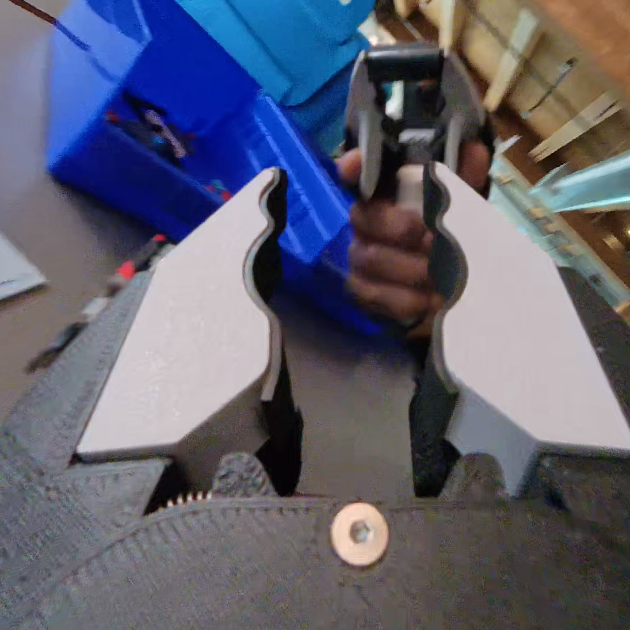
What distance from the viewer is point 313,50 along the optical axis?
59.8 centimetres

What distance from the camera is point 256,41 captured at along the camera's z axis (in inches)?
24.04

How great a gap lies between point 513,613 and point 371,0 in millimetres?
688

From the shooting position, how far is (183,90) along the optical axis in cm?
51.4

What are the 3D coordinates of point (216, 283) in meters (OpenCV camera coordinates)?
(-0.019, -0.008, 0.092)

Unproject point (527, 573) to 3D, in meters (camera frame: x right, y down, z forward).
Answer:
(0.022, 0.025, 0.052)

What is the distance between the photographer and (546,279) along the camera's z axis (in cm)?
8.7

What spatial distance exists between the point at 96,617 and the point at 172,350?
36 mm

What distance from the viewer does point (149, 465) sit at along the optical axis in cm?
6.9

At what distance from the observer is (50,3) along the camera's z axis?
1.530 ft

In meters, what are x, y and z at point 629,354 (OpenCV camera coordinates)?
(0.051, 0.006, 0.073)

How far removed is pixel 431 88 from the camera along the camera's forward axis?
32.2 cm

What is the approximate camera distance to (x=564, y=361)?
0.07 m

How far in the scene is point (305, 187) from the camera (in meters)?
0.44
